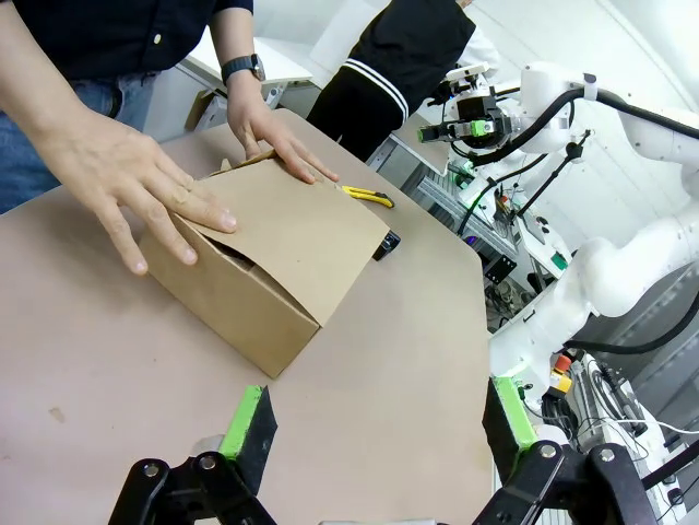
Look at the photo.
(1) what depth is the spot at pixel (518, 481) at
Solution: 8 centimeters
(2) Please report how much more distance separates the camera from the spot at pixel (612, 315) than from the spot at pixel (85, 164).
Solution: 35 centimeters
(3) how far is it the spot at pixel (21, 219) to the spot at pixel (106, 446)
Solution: 24 centimeters
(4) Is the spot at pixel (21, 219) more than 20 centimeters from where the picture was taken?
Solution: yes
